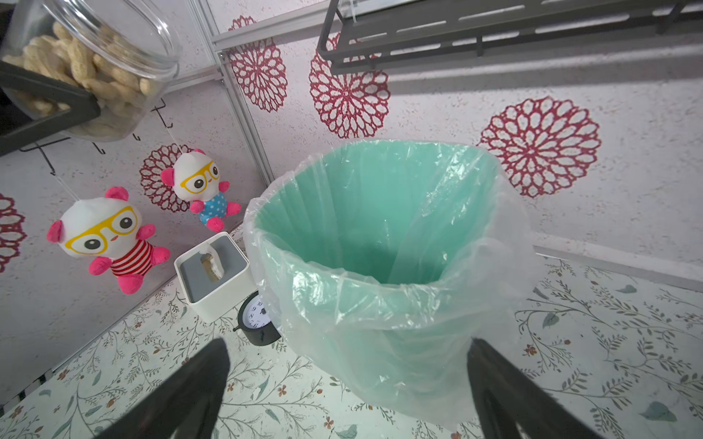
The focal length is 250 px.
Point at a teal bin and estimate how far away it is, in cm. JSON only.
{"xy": [391, 253], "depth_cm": 38.6}
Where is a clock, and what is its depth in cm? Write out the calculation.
Location: (255, 323)
Edges: (242, 304), (263, 345)
Size in the image = sqrt((263 - 242)**2 + (345 - 304)**2) = 46 px
Physical size ~ 8.1 cm
Depth = focal length * physical size / size in the image = 250 * 8.1 / 46 = 44.0 cm
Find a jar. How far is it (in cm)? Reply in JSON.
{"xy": [106, 46], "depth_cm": 17.3}
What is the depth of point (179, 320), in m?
0.505
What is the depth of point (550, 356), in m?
0.332
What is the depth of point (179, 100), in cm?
62.5
